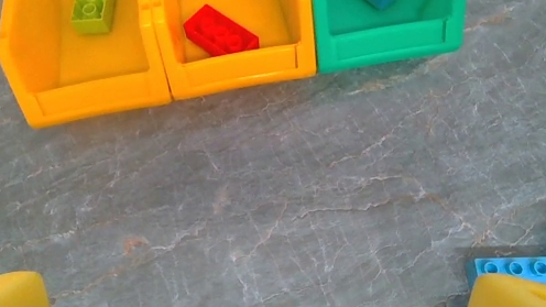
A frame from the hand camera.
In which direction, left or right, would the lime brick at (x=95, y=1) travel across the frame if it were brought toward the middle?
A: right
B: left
A: right

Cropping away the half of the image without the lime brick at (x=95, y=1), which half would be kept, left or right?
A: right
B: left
B: left

